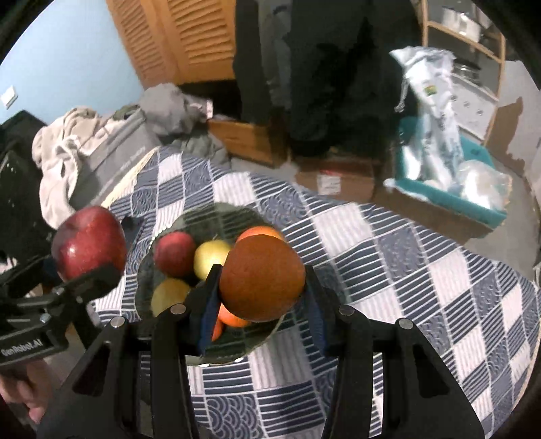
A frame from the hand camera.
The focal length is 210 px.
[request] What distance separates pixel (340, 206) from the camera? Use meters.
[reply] 0.300 m
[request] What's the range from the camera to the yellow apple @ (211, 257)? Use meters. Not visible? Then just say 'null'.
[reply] 0.261 m
